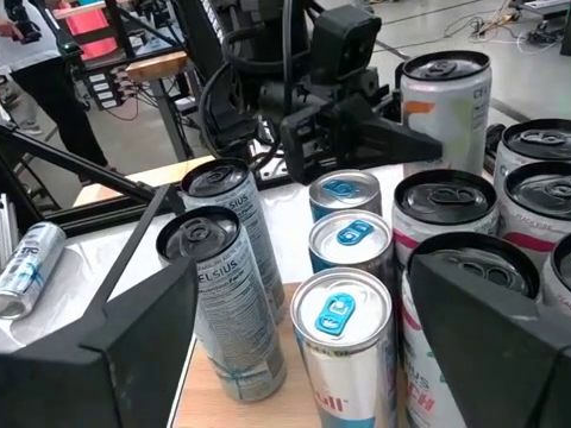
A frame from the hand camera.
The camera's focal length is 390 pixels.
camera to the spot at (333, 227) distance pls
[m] 0.256 m
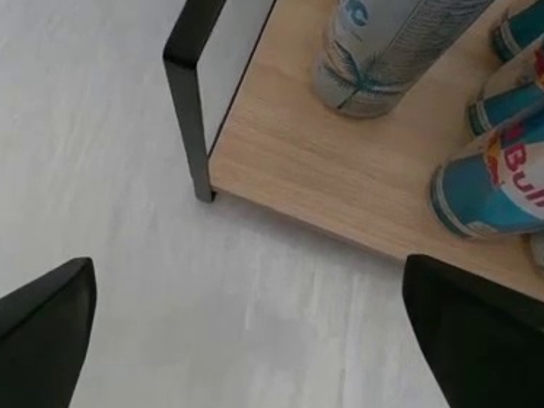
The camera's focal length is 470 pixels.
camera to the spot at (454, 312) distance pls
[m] 0.094 m
